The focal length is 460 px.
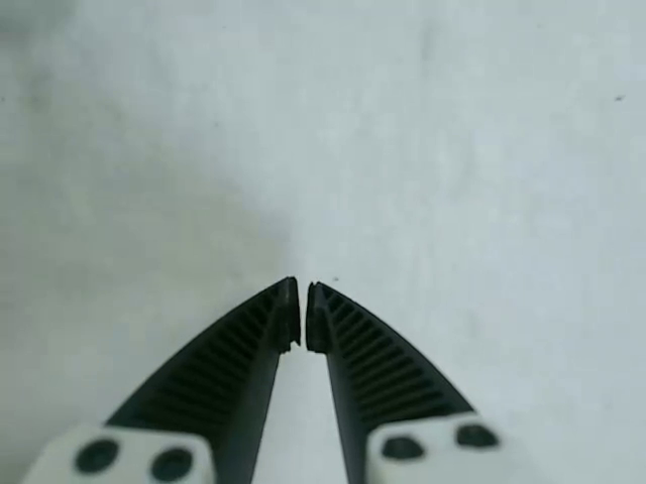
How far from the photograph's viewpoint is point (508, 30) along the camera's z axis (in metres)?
0.13

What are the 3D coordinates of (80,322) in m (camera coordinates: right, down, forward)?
(-0.074, 0.027, 0.144)

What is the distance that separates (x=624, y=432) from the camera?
0.571 feet

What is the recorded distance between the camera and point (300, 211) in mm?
139

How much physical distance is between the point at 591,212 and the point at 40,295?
17.5 cm

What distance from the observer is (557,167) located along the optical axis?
0.14 metres

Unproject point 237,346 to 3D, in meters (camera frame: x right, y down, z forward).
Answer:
(-0.018, 0.025, 0.102)

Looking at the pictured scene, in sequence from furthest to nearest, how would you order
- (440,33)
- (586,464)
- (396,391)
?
(586,464), (440,33), (396,391)

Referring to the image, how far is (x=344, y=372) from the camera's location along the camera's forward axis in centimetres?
9.6

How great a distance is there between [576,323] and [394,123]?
92mm

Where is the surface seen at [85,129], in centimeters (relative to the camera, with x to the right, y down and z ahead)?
(-6.8, -3.1, 13.4)

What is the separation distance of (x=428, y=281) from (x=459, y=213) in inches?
0.93

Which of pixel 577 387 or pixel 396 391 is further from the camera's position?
pixel 577 387

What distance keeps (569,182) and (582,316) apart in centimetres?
4.6

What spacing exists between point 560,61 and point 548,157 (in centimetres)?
2.8

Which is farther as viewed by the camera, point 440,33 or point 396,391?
point 440,33

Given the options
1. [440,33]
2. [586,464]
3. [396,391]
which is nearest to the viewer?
[396,391]

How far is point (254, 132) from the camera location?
136 mm

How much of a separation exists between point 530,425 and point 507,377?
0.03m

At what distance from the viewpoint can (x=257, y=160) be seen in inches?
5.37

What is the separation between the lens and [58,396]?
0.487ft

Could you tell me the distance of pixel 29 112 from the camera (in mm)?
132

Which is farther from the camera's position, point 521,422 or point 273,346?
point 521,422
